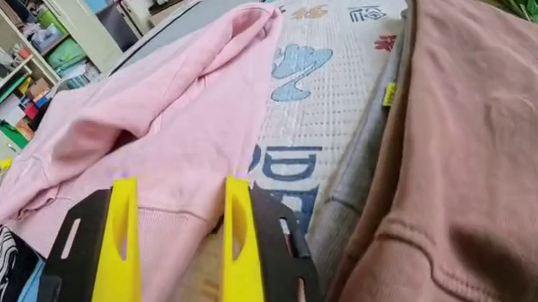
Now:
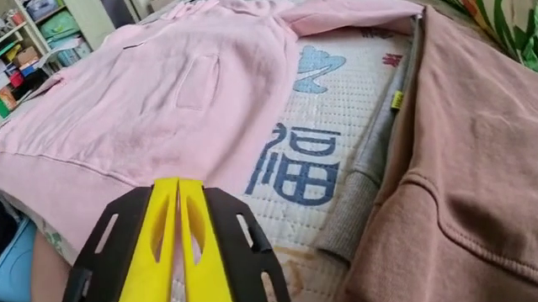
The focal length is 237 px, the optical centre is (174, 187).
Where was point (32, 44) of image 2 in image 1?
[42, 75]
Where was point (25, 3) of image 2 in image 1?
[29, 37]
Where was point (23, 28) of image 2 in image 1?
[30, 61]
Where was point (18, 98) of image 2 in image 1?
[34, 129]
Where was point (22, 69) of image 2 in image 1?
[35, 101]
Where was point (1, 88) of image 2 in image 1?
[17, 121]
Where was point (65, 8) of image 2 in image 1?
[69, 36]
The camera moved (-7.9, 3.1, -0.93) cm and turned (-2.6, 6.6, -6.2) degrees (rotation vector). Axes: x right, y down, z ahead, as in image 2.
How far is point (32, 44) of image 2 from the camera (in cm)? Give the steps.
Same point in image 1: (42, 75)
Lens distortion: too large to triangulate
Depth ≈ 305.5 cm
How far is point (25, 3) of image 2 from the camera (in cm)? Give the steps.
Same point in image 1: (29, 37)
Lens distortion: too large to triangulate
Depth ≈ 269.5 cm
